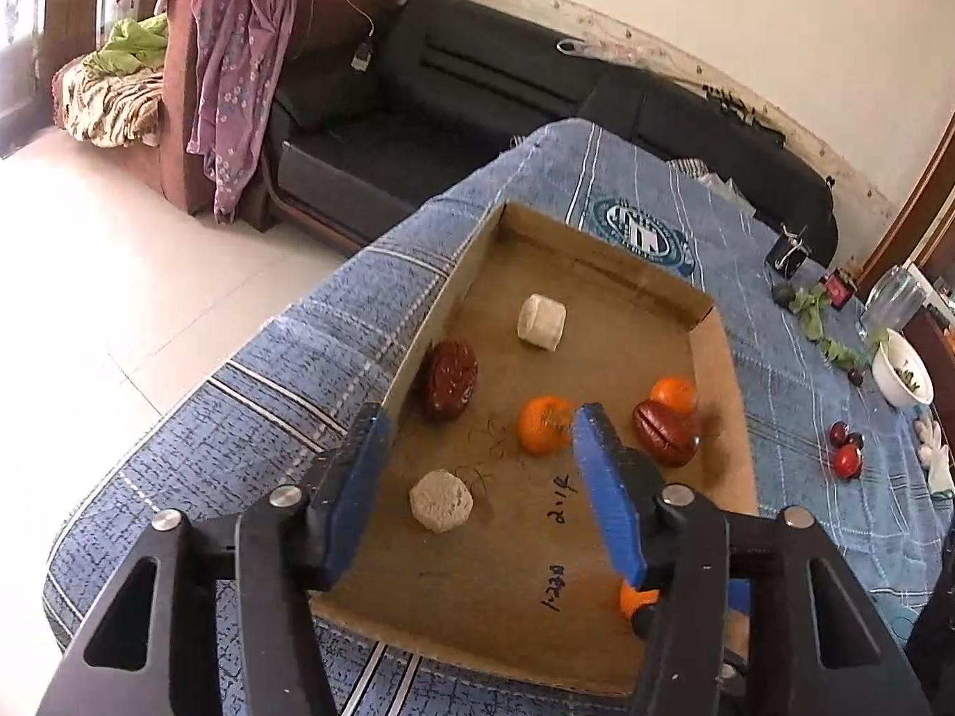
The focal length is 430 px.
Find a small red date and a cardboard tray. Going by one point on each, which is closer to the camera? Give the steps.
Small red date: pixel (452, 365), depth ≈ 21.2 cm
Cardboard tray: pixel (464, 597), depth ≈ 15.1 cm
Depths: 15.1 < 21.2
Answer: cardboard tray
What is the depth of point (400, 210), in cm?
106.6
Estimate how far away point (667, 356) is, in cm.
31.2
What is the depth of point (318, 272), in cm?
129.6
